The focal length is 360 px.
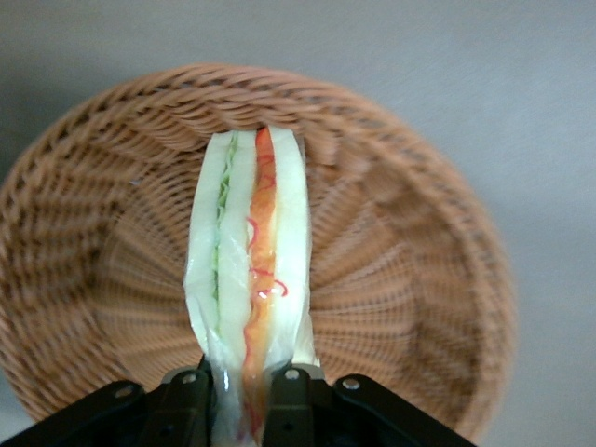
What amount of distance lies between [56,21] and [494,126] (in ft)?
0.842

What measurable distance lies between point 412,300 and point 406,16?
0.163m

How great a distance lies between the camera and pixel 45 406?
0.752ft

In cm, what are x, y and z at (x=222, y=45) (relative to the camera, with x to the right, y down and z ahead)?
(-4.4, -10.3, 20.3)

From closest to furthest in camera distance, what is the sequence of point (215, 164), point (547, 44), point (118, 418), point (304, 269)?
point (118, 418) → point (304, 269) → point (215, 164) → point (547, 44)

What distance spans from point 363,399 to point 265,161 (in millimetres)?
99

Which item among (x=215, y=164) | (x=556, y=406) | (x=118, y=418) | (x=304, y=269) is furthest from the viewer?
(x=556, y=406)

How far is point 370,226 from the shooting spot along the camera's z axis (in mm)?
215

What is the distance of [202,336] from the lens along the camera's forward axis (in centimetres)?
12.4

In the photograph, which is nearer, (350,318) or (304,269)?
(304,269)

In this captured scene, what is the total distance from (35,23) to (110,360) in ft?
0.720

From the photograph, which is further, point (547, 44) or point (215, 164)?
point (547, 44)

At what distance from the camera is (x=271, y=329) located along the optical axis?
123 millimetres

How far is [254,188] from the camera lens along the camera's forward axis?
14.6cm

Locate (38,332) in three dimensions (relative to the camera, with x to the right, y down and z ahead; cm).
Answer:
(-16.3, 6.5, 22.4)

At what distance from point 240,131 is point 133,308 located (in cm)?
15.1

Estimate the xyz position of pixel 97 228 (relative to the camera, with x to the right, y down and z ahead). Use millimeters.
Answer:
(-128, 0, 227)

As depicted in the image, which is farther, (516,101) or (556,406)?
(556,406)

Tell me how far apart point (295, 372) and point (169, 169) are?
14.9 cm

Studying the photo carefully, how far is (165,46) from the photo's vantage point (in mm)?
205

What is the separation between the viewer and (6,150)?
0.758ft

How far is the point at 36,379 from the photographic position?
22.6cm

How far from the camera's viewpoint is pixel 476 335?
0.189 meters
